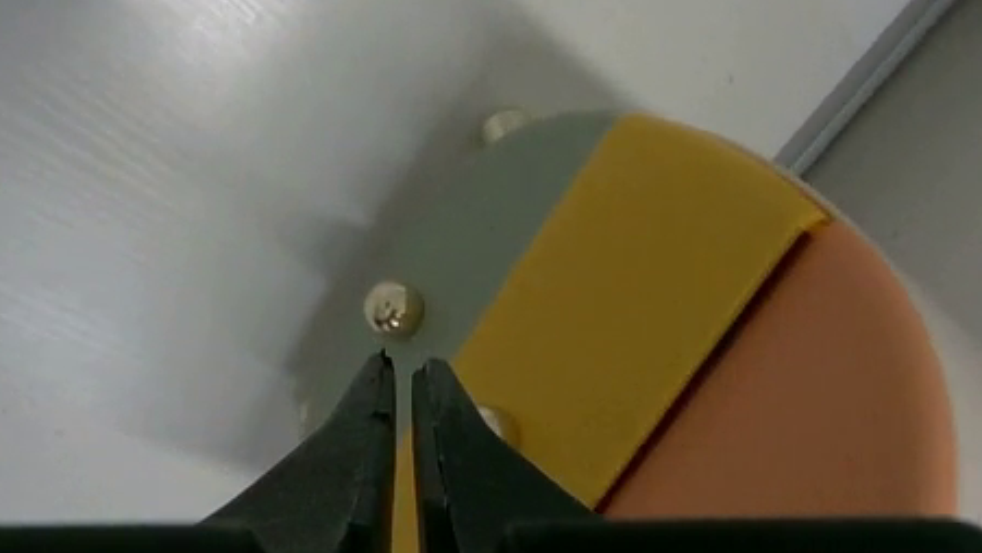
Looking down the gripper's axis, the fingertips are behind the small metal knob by 11 cm.
